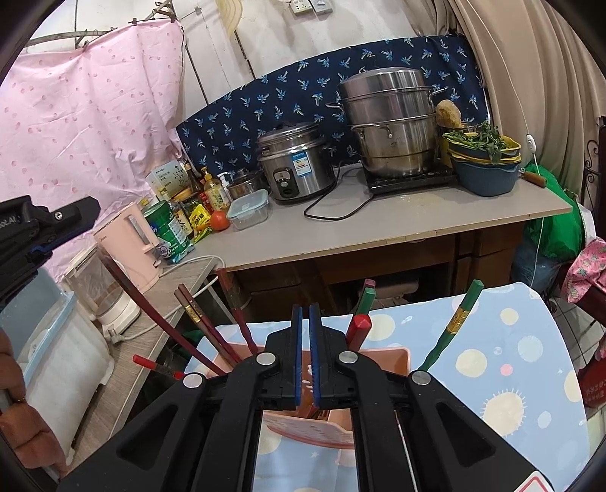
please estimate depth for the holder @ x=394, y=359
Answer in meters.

The holder @ x=394, y=359 is at a depth of 0.170 m.

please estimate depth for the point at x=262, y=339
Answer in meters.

The point at x=262, y=339 is at a depth of 0.409 m.

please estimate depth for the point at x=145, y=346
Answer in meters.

The point at x=145, y=346 is at a depth of 0.385 m.

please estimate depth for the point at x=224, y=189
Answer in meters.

The point at x=224, y=189 is at a depth of 0.977 m.

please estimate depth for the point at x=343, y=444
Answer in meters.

The point at x=343, y=444 is at a depth of 0.203 m.

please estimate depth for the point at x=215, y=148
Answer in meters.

The point at x=215, y=148 is at a depth of 1.025 m.

